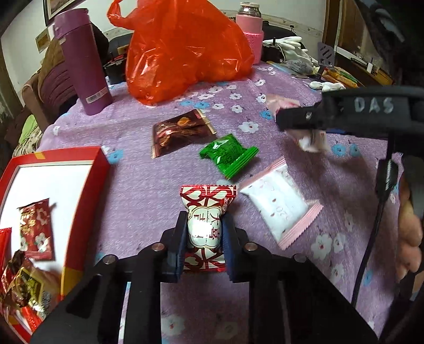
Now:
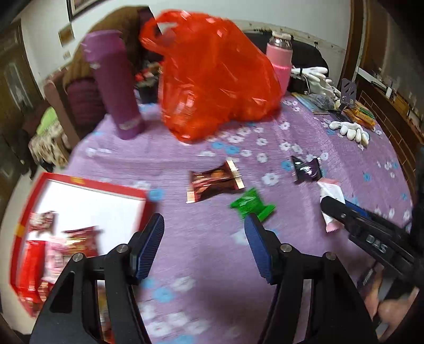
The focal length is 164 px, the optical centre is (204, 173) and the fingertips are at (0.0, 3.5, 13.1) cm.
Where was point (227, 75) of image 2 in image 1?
[192, 36]
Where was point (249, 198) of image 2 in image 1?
[223, 141]
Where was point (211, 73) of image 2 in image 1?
[175, 34]
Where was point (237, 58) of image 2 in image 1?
[203, 20]
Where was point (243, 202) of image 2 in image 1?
[216, 145]
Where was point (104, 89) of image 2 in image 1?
[71, 64]
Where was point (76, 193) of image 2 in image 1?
[40, 171]
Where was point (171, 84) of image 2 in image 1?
[134, 50]
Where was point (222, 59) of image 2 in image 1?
[186, 21]
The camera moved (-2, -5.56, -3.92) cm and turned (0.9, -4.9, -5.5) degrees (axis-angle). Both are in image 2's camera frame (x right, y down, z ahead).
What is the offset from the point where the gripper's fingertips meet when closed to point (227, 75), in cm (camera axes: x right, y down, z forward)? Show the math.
Same point in image 1: (192, 36)
Lens distortion: too large to triangulate
Depth ≈ 23.2 cm
Right of the camera ≈ 3.7 cm
Down from the camera ≈ -16.2 cm
From the fingertips = (right, down, depth) - fingertips = (3.7, -16.2, 23.2) - (0.0, 3.5, 13.1) = (3.7, -19.7, 10.1) cm
Between the fingers? no
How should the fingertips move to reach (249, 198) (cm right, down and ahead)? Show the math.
Same point in image 1: (223, 141)
Lens distortion: small
Without the rotation = (223, 141) rotated by (-0.9, 4.9, 5.5) degrees = (240, 146)
Shift in y = 146 - 198 = -52 px
Pixels from centre = 146 - 173 = -27 px
Depth = (focal length × move down - pixels from centre × move ahead) / shift = (164 × (-5.56) - (-27) × (-3.92)) / (-52) = (-911.84 - 105.84) / (-52) = -1017.68 / (-52) = 19.6 cm
Right of the camera ≈ 5.6 cm
Down from the camera ≈ 3.0 cm
From the fingertips = (right, down, depth) - fingertips = (5.6, 3.0, 19.6) - (0.0, 3.5, 13.1) = (5.6, -0.5, 6.5) cm
Between the fingers? no
